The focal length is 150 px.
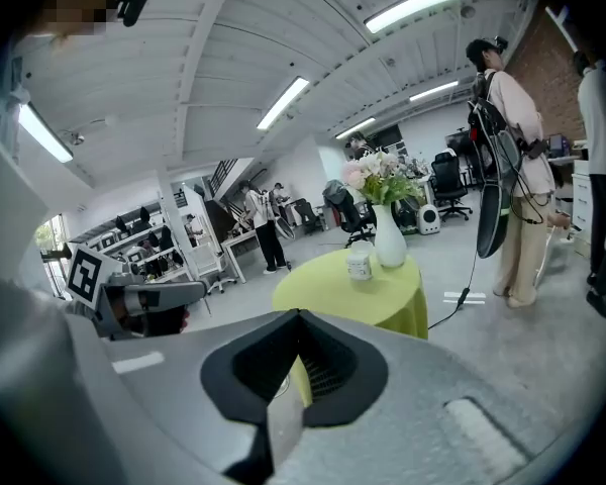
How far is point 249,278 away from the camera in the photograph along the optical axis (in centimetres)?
257.7

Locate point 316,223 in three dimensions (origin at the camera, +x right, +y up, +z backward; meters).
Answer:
(0.402, 0.551, -4.436)

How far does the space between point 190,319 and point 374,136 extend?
6.60 metres

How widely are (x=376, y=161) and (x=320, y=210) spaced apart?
3.80 m

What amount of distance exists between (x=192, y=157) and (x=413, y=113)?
228.64 inches

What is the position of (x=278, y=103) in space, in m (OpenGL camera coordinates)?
(-0.340, 1.946, -1.653)

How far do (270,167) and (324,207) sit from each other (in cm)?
248.8

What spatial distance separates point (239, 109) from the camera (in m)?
1.91

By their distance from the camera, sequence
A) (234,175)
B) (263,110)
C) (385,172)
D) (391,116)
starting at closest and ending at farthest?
(385,172), (263,110), (391,116), (234,175)

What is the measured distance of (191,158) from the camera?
2.48 m

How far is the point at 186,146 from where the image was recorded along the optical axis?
85.78 inches

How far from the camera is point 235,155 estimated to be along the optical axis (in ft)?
10.42

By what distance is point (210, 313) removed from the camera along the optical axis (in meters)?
1.73

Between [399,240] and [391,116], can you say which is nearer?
[399,240]

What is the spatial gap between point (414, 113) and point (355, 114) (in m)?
1.82

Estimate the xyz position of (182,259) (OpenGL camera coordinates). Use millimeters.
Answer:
(-1924, -283, -2043)

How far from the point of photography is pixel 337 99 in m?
2.42

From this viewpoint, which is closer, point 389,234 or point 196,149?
point 389,234

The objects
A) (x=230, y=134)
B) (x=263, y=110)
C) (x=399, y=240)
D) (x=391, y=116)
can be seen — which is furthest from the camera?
(x=391, y=116)

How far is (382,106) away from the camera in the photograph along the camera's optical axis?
2.74 meters

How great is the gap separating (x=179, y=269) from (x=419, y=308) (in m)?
2.93

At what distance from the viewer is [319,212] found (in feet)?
13.43

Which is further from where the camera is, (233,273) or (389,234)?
(233,273)
